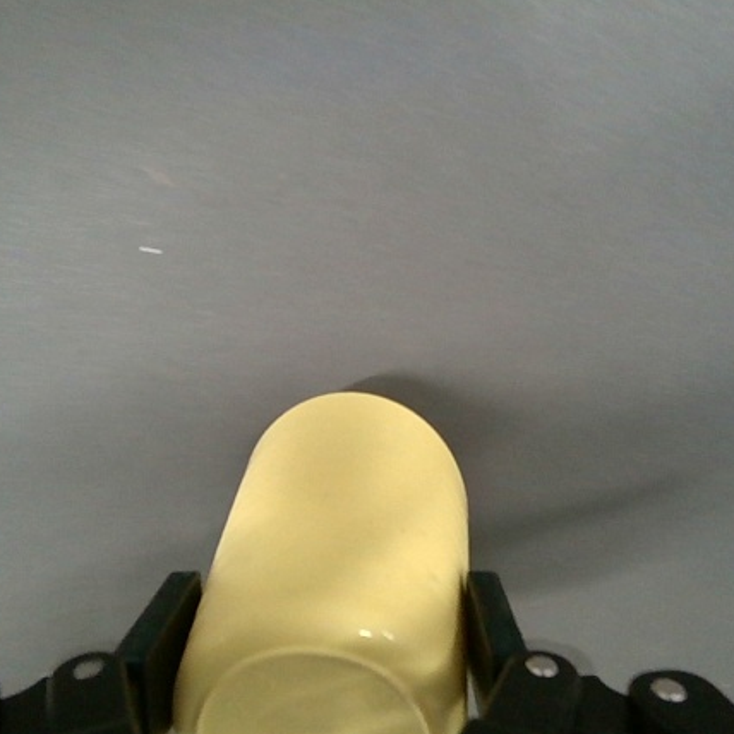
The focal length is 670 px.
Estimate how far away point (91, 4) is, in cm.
17.9
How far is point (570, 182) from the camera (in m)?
0.183
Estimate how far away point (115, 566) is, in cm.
22.7
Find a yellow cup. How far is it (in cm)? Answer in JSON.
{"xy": [321, 671], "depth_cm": 11.1}
